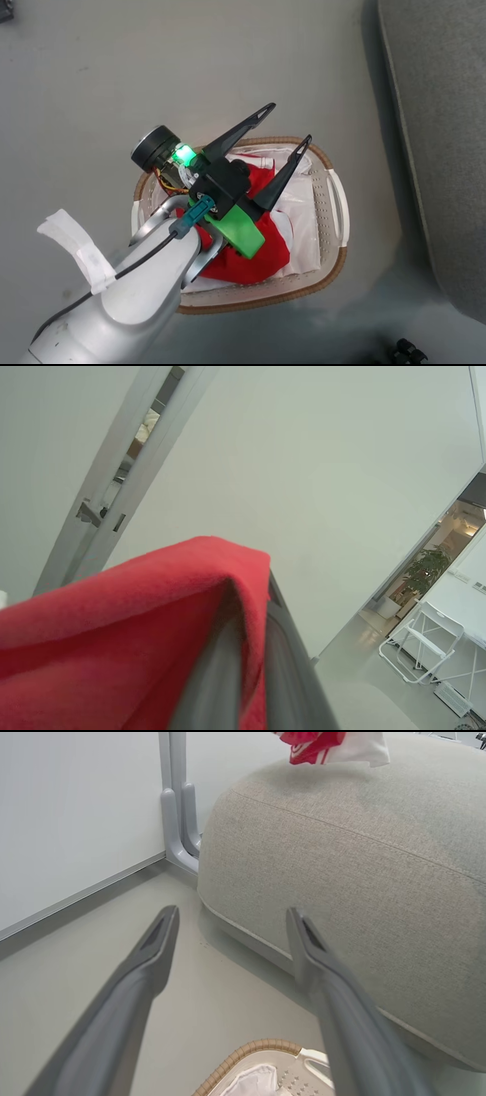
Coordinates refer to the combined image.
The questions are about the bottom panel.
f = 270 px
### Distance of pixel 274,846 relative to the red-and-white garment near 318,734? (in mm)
Approx. 161 mm

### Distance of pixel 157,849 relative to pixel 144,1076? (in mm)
Approx. 486 mm

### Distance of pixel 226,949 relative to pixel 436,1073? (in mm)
Approx. 392 mm

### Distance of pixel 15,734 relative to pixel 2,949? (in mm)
Approx. 353 mm

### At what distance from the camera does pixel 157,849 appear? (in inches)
Approx. 25.7 in

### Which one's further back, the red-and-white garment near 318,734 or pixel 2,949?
Pixel 2,949

